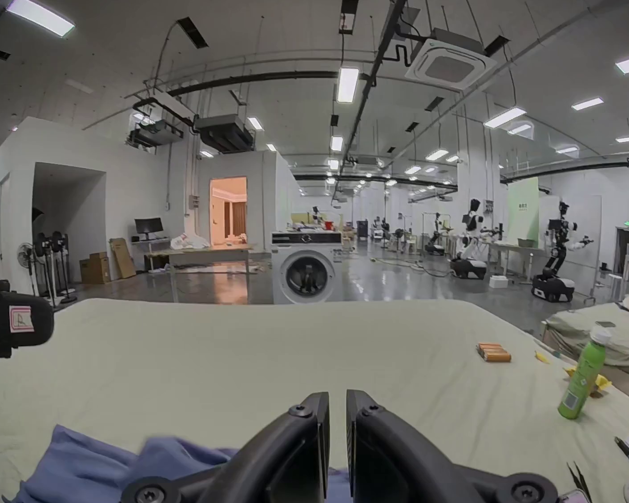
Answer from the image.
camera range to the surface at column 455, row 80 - 2.92 metres
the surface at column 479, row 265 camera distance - 4.09 metres
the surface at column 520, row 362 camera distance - 0.45 metres
